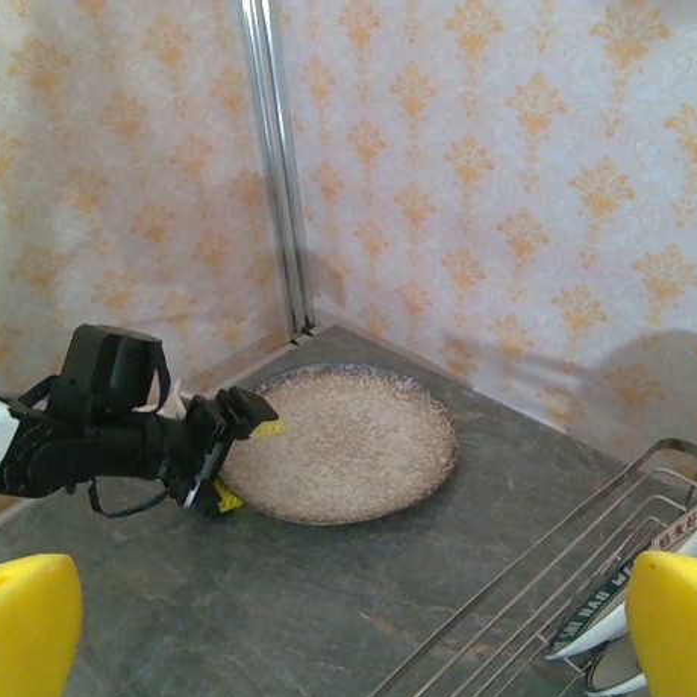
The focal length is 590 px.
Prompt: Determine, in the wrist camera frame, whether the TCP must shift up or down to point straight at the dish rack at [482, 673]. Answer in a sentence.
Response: Per the wrist feed, pointing the jaws at the dish rack needs a move down.

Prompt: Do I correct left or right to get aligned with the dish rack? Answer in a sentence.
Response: In the photo, the dish rack is found to the right of the gripper.

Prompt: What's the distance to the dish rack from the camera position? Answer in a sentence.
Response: The image puts the dish rack at a depth of 465 mm.

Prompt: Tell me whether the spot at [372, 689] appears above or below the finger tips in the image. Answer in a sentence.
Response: In the image, the spot at [372, 689] is below the finger tips.

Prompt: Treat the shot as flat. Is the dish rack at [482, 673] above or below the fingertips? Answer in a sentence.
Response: The dish rack at [482, 673] appears below the fingertips in the shot.

